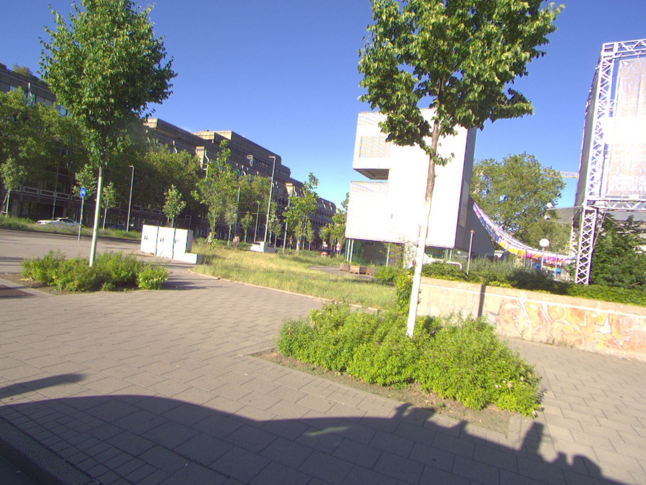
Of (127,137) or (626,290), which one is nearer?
(127,137)

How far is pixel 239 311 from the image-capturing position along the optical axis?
7.34 metres

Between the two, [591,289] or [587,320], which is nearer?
[587,320]

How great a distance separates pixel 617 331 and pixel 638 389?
2324 millimetres

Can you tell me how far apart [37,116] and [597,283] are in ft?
209

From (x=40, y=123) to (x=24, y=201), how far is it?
15336 millimetres

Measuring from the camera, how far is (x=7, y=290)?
22.4 ft

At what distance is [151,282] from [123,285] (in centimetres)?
70

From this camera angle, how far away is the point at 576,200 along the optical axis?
58.5ft

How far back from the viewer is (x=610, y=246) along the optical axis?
14194mm

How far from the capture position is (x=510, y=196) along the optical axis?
67.0 metres

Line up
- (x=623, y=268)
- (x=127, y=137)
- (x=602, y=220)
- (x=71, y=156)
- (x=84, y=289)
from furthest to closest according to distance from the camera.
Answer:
(x=71, y=156) → (x=602, y=220) → (x=623, y=268) → (x=127, y=137) → (x=84, y=289)

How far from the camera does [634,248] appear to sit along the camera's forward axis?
14507mm

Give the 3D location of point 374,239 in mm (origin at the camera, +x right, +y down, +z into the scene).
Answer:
(4412, -238, 34786)

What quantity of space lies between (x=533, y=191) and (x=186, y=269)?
67777 millimetres

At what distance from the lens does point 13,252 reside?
13.3 m

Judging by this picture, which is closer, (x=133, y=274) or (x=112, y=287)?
(x=112, y=287)

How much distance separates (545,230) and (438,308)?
7040cm

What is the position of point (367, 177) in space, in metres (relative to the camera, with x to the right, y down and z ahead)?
(4.30, -6.08, 39.24)

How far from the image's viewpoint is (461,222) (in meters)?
33.1

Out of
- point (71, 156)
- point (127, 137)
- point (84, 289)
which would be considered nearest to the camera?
point (84, 289)

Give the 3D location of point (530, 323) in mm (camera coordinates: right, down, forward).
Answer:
(4089, 1554, 8000)

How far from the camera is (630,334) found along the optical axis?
7.29m
